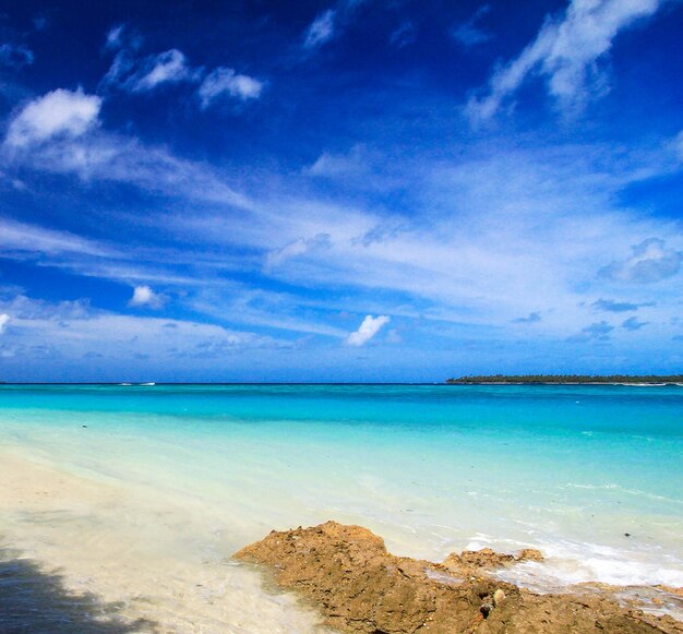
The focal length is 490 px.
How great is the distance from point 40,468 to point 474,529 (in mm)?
8564

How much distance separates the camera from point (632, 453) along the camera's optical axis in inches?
494

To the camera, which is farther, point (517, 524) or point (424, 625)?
point (517, 524)

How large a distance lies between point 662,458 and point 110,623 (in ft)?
40.9

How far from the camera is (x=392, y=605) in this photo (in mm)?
3816

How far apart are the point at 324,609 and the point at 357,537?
52.2 inches

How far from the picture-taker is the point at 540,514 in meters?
7.02

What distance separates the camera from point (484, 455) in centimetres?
1199

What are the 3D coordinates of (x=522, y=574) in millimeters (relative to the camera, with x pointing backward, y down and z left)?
(-4805, 2529, -1774)

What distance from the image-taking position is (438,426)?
19531 mm

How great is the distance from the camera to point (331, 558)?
462 cm

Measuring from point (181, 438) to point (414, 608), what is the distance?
13.2 meters

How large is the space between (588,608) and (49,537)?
5.49 metres

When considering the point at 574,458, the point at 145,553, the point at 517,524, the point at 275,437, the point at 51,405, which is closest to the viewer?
the point at 145,553

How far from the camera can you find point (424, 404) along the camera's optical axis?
124 ft

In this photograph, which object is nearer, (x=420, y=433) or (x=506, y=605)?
(x=506, y=605)

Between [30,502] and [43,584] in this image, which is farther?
[30,502]

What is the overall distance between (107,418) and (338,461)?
1567cm

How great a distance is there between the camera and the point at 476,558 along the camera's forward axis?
506cm

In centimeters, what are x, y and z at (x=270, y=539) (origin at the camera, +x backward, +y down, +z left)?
(-534, 243, 78)

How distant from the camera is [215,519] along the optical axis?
21.8ft

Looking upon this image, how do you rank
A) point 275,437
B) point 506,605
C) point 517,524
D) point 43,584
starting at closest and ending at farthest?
point 506,605
point 43,584
point 517,524
point 275,437

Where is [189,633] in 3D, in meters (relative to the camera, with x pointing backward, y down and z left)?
(-3.50, 2.26, 1.09)
